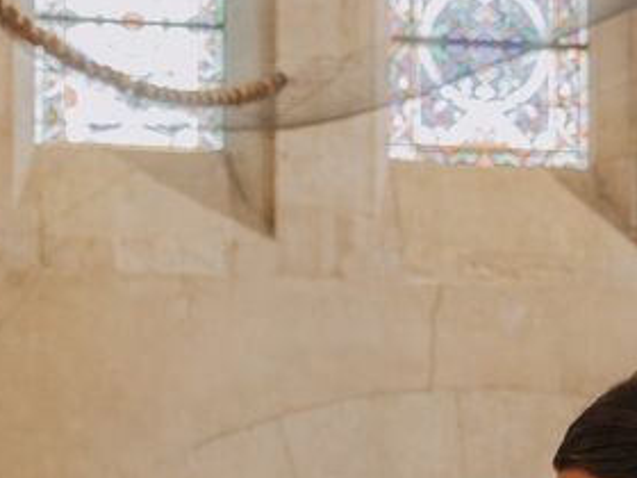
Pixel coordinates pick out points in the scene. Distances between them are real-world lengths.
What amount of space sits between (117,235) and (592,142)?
5.99 ft

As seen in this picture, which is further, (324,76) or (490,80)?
(490,80)

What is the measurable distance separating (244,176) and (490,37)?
2.03m

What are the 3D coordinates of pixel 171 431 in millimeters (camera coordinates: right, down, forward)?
(-480, 629, 8693)

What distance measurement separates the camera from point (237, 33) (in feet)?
30.4

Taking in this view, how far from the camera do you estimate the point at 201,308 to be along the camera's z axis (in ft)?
28.8

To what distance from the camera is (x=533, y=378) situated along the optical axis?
29.5ft

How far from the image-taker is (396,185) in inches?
363

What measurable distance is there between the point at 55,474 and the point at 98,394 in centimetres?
30

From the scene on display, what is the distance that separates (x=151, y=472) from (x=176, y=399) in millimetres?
253

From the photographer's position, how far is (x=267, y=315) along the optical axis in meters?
8.82

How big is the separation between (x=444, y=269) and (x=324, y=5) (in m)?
0.98

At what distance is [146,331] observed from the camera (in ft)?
28.7

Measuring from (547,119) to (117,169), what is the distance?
5.34 ft

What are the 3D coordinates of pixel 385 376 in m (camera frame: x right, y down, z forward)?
(0.22, 0.46, 8.88)

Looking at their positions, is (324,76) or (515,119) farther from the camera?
(515,119)

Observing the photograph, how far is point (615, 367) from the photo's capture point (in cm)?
904

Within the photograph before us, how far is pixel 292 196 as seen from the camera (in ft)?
29.4

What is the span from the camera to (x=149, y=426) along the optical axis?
8673 millimetres

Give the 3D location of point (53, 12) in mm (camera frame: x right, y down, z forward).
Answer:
(-926, -790, 9375)
